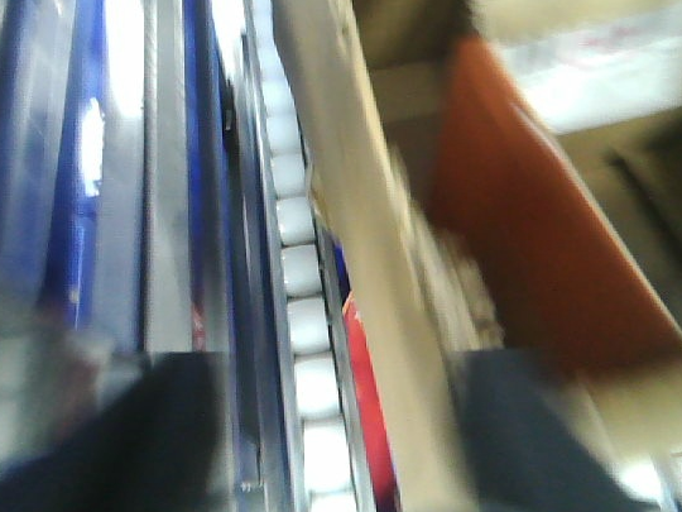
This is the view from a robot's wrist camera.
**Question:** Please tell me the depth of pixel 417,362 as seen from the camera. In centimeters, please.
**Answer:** Approximately 17.7 cm.

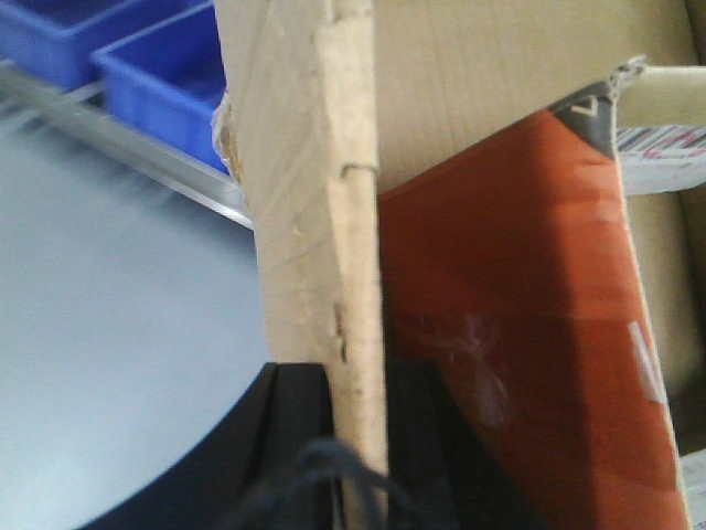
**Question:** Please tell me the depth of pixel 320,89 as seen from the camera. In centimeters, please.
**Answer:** Approximately 7.8 cm.

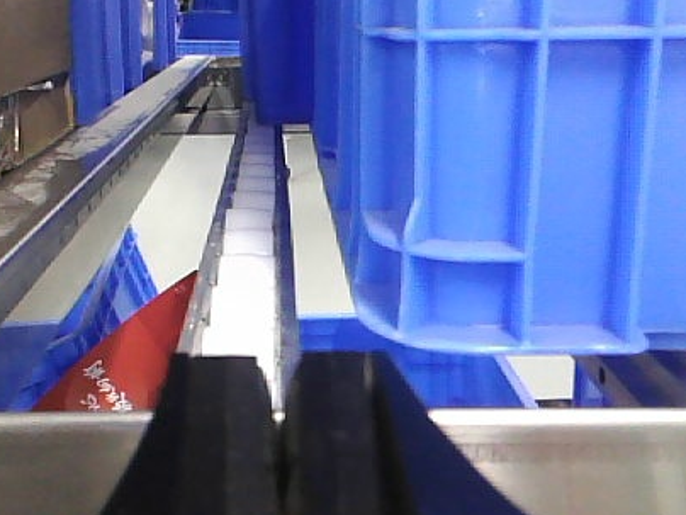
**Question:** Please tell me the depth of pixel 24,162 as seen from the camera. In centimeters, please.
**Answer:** Approximately 44.2 cm.

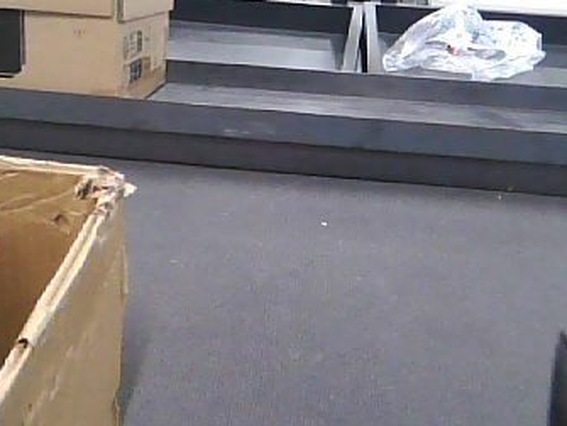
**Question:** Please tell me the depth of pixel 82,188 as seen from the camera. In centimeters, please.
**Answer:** Approximately 46.4 cm.

